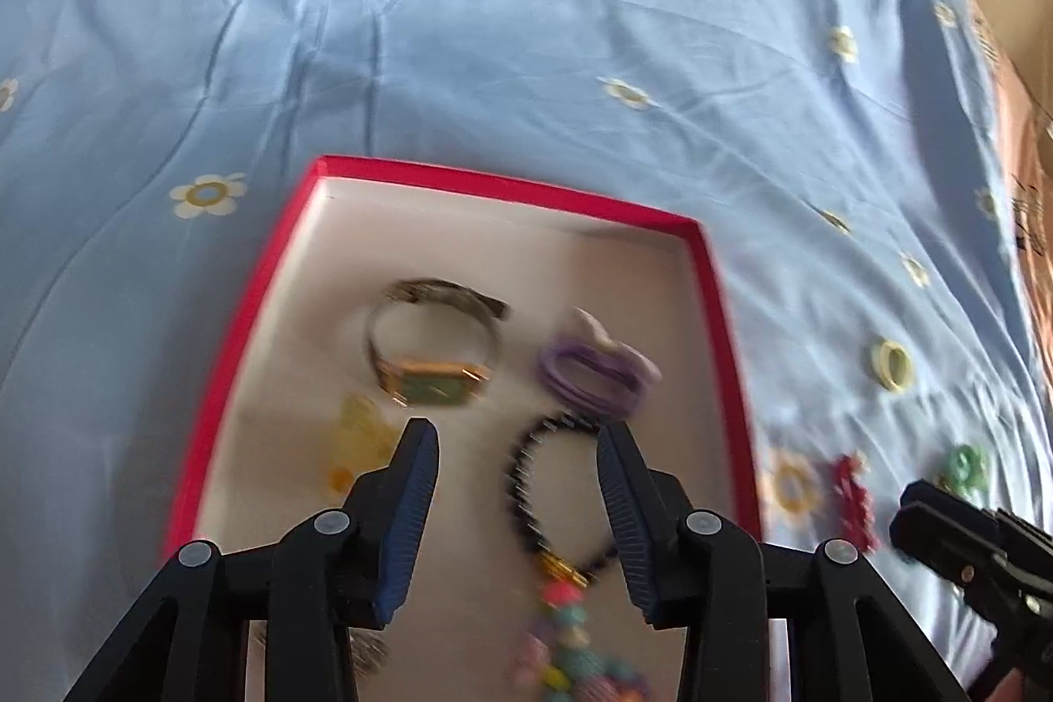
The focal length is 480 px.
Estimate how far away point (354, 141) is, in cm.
26.5
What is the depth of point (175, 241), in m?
0.192
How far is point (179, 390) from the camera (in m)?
0.157
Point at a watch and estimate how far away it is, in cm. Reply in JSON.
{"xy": [416, 384], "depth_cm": 17.9}
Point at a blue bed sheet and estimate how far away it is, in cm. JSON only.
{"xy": [167, 4], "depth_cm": 25.0}
